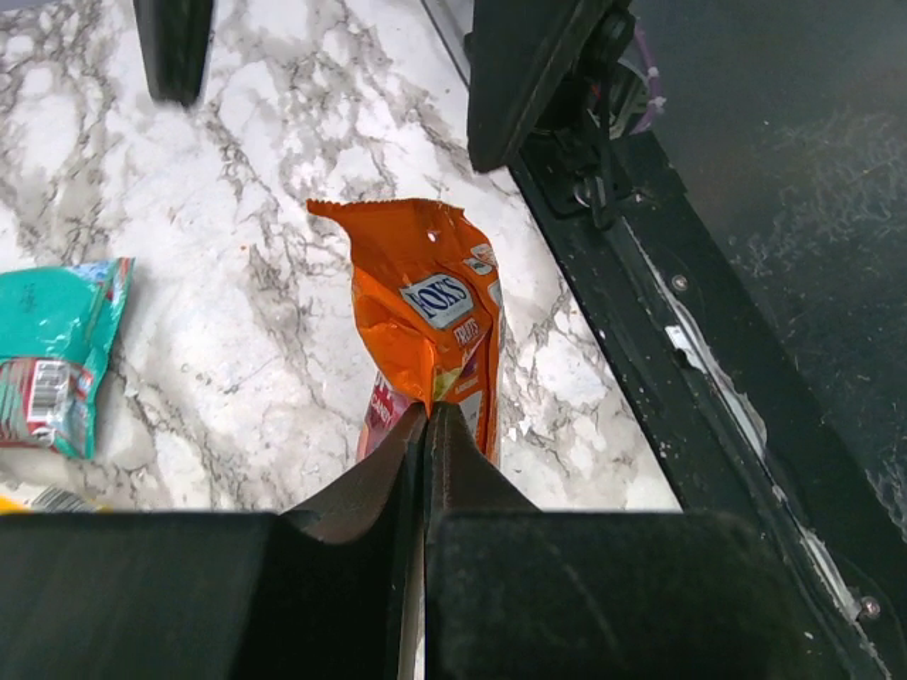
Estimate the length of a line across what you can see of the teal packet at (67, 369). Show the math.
Physical size ≈ 12.0 cm
Edge pixels: (67, 268), (67, 455)
Size in the image = 455 - 268 = 187 px
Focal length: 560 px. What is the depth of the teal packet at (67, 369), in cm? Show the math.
Depth = focal length * physical size / size in the image = 560 * 12.0 / 187 = 35.9 cm
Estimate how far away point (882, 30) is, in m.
0.529
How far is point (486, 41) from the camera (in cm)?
13.1
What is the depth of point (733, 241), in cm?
43.4
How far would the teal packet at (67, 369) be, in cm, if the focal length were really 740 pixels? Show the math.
Depth = focal length * physical size / size in the image = 740 * 12.0 / 187 = 47.5 cm
